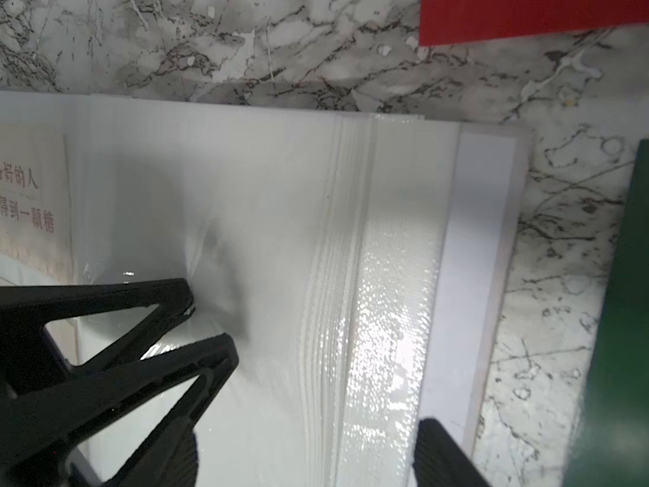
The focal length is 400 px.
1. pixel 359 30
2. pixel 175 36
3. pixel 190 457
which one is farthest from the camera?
pixel 175 36

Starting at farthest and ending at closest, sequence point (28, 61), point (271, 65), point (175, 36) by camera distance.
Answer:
1. point (28, 61)
2. point (175, 36)
3. point (271, 65)

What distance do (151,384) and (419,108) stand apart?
0.133 metres

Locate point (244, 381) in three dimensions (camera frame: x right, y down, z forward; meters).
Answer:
(-0.039, 0.062, 0.194)

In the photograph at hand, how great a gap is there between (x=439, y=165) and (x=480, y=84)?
0.027 m

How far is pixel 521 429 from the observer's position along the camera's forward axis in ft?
0.482

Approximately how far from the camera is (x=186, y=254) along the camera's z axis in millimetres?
197

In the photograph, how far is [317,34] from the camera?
0.509 ft

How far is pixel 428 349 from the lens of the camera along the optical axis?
154 mm

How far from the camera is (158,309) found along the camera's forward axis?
0.190 metres

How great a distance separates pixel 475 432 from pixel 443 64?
0.125 m

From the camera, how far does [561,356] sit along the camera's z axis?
0.136m

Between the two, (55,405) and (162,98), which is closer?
(55,405)

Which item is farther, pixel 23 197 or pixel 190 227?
pixel 23 197

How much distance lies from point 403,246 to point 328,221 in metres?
0.031

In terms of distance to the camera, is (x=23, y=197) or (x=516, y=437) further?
(x=23, y=197)

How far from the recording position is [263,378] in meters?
0.189

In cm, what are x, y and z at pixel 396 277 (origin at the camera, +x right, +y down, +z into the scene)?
(2.7, 1.1, 15.2)

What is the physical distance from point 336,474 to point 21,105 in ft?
0.917

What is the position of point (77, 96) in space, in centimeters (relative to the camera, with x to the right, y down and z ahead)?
(-14.4, -8.0, 22.1)

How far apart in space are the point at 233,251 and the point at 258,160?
0.042 m

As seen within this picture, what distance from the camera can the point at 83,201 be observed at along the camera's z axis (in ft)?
0.766

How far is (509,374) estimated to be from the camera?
145mm
